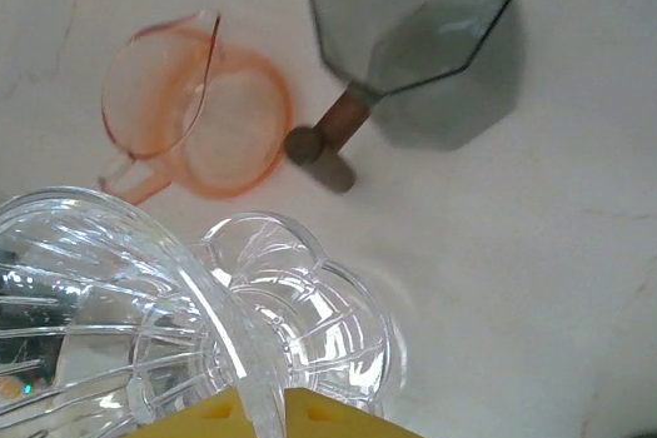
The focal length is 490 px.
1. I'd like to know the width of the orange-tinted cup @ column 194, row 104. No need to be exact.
I'd estimate 12 cm.
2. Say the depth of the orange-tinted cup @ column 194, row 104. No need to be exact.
It's roughly 36 cm from the lens.
